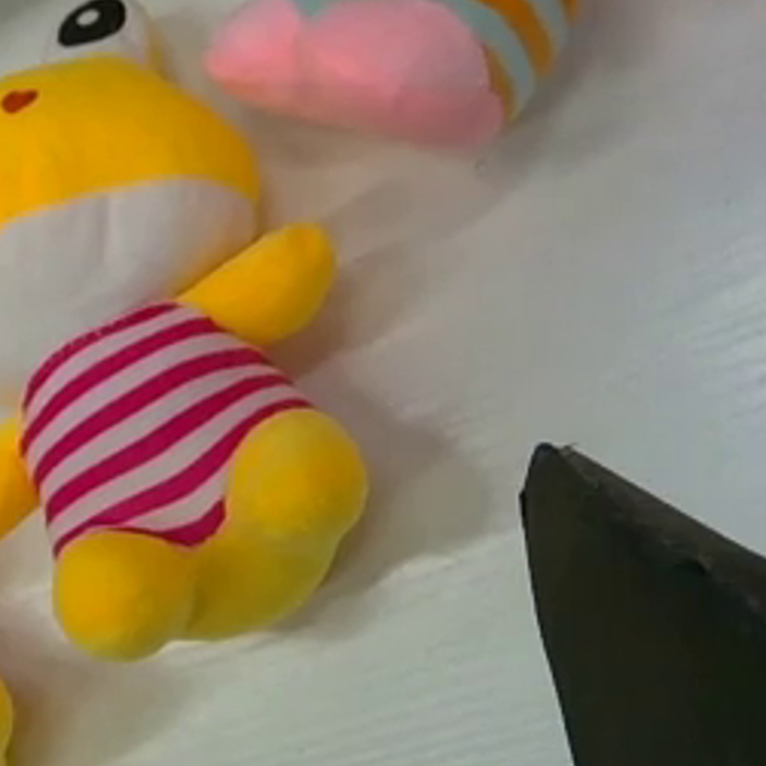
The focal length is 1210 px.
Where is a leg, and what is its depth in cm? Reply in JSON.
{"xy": [294, 502], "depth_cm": 29.7}
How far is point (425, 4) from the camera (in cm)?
29.2
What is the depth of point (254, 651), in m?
0.365
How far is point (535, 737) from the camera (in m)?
0.326
